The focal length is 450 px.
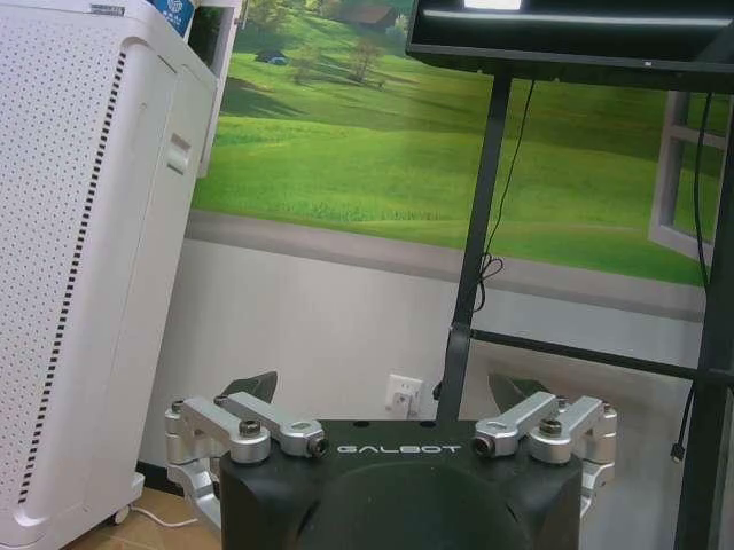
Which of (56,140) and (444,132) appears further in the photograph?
(444,132)

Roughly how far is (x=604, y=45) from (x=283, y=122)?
2.564 ft

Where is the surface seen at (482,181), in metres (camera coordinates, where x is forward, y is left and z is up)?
(1.015, -0.276, 0.219)

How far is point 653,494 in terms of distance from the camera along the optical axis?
102.6 centimetres

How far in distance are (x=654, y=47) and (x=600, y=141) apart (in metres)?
0.27

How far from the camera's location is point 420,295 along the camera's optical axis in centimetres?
114.2

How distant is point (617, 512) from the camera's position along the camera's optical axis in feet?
3.39

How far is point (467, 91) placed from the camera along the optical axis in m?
1.17

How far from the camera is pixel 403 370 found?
3.718ft

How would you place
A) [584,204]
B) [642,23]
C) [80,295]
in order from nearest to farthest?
1. [80,295]
2. [642,23]
3. [584,204]

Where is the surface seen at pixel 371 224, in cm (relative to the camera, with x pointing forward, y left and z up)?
(117.5, -2.7, 14.2)

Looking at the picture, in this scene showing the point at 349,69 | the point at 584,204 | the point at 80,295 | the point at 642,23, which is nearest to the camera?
the point at 80,295

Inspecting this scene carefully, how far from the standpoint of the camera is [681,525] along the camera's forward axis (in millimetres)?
902

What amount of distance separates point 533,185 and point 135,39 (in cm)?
91.6

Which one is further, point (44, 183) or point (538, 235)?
point (538, 235)

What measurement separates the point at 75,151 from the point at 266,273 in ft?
1.77

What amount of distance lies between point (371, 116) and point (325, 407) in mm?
778

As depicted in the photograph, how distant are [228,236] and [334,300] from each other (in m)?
0.34

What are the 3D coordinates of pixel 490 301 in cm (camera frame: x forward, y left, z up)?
(111.9, -32.3, -5.9)

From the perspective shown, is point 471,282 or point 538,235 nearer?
point 471,282

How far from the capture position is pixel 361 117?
1.20m

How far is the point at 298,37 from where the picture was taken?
49.17 inches

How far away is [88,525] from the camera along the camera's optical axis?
2.869 feet
